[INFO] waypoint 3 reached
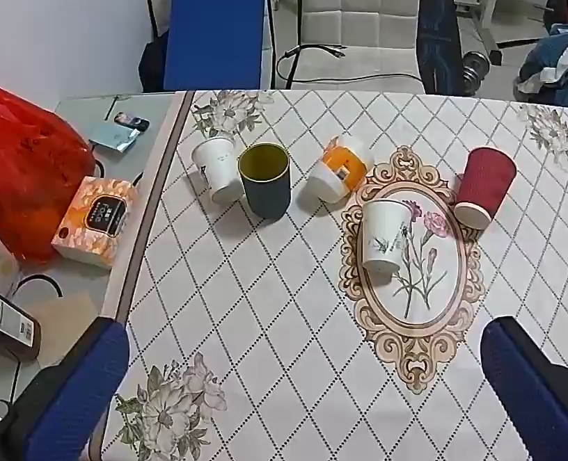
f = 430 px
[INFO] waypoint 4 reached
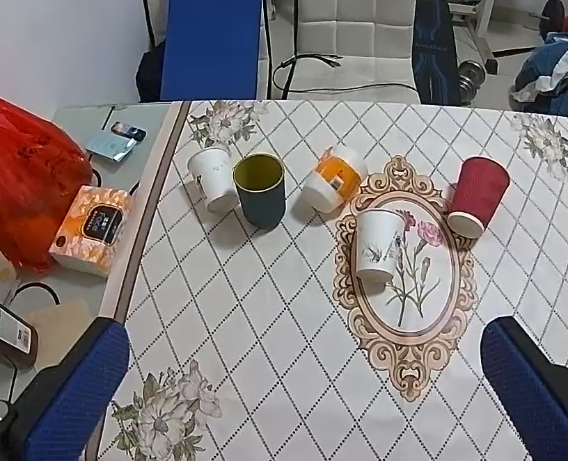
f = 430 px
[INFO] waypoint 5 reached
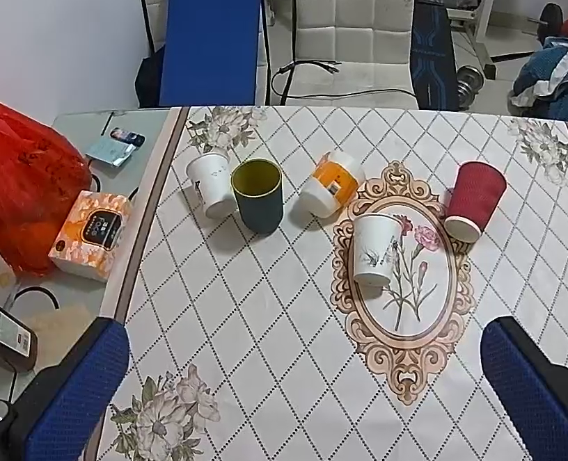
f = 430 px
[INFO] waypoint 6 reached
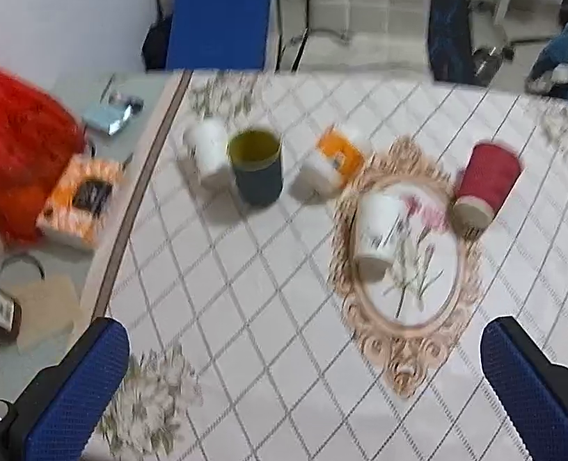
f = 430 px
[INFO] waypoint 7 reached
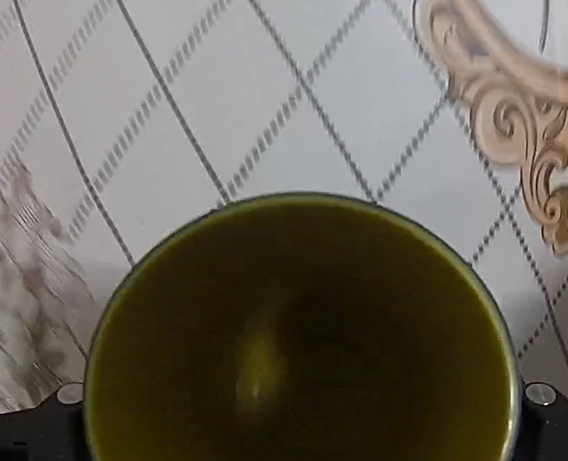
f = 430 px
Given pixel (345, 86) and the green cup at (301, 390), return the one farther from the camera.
I'd go with pixel (345, 86).

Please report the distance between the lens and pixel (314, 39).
Around 18.8 cm.

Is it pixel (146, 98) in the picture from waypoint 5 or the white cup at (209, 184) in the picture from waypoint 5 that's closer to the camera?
That would be the white cup at (209, 184) in the picture from waypoint 5.

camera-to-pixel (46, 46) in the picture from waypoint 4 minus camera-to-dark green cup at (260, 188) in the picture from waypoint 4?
Pixel (46, 46) in the picture from waypoint 4 is 14.5 cm farther back.

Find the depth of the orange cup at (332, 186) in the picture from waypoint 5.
About 63.8 cm.

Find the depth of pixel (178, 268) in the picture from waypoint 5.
64.9 cm, roughly.

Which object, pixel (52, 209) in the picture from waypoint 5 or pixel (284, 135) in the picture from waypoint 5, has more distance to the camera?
I'd go with pixel (284, 135) in the picture from waypoint 5.

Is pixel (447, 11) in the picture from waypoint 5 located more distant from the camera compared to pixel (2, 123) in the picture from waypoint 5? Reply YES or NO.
YES

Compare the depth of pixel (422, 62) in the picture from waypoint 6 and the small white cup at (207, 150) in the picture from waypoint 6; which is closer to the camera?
the small white cup at (207, 150) in the picture from waypoint 6

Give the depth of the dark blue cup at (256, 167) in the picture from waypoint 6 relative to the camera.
Around 54.5 cm.

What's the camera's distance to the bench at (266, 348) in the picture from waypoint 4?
Roughly 56.9 cm.

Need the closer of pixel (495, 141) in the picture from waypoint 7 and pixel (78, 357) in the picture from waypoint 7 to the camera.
That would be pixel (495, 141) in the picture from waypoint 7.

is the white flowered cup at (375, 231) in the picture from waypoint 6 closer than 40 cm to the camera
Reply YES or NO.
NO

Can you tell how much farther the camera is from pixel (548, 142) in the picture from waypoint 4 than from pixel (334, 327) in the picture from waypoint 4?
The gap is 15.7 cm.

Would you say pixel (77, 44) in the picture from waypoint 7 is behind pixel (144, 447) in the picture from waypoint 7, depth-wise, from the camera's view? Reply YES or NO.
YES

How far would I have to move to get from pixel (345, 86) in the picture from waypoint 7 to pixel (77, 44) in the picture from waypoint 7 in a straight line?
Best guess: 14.4 cm.

